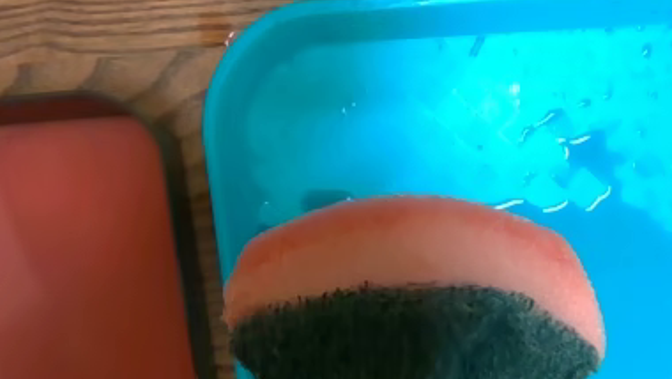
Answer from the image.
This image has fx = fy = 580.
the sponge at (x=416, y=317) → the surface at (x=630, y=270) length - 21cm
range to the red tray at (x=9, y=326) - 26cm
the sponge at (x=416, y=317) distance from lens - 7cm
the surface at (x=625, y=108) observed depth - 23cm
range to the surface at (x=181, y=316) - 25cm
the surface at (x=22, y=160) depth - 25cm
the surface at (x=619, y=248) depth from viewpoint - 24cm
